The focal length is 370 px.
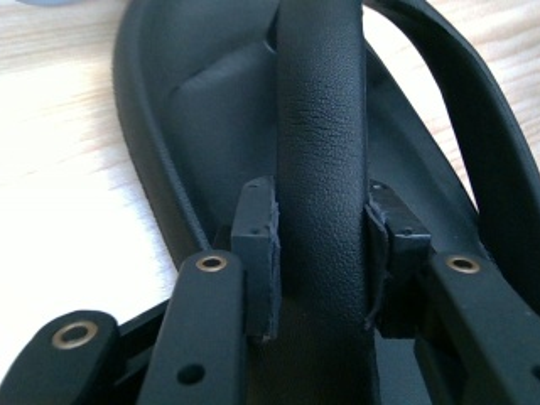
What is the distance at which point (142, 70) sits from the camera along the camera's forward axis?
0.117 meters

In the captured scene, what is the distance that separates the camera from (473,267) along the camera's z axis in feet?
0.229

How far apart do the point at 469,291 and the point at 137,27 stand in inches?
5.03

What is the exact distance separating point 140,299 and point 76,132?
0.070m

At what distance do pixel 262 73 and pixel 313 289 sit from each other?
0.310 feet

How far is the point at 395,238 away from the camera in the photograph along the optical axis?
0.240ft

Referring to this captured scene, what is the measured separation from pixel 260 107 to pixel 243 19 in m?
0.050

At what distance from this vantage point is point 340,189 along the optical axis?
83mm

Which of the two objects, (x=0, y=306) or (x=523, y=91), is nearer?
(x=0, y=306)

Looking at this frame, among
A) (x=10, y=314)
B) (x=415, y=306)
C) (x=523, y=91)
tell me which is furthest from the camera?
(x=523, y=91)

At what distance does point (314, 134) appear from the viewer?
8.6 cm

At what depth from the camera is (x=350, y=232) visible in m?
0.082

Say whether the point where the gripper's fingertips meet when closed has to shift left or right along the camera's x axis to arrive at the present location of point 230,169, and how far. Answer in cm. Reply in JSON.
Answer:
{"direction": "left", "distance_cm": 2.4}

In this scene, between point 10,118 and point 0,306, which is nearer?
point 0,306

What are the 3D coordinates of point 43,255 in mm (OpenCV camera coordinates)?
(-77, 18, 124)

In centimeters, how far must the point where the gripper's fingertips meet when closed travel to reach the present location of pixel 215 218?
2.9

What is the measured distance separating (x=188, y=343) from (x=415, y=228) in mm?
50

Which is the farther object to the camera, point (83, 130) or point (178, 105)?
point (83, 130)

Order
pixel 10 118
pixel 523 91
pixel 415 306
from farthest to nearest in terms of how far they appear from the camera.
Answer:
pixel 523 91, pixel 10 118, pixel 415 306

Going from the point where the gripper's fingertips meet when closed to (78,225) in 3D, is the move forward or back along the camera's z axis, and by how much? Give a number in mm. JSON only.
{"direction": "forward", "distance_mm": 19}

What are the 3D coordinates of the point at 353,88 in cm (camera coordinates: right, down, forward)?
(2.0, -2.7, 8.7)

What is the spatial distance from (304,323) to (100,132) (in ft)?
0.365

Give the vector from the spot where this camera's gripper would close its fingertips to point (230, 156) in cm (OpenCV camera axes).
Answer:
(-2.5, -1.7, 0.7)

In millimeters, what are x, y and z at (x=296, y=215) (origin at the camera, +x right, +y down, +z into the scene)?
(6, 3, 86)

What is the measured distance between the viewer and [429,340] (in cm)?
6.9

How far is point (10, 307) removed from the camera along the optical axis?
117 mm

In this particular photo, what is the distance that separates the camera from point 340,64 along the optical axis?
88mm
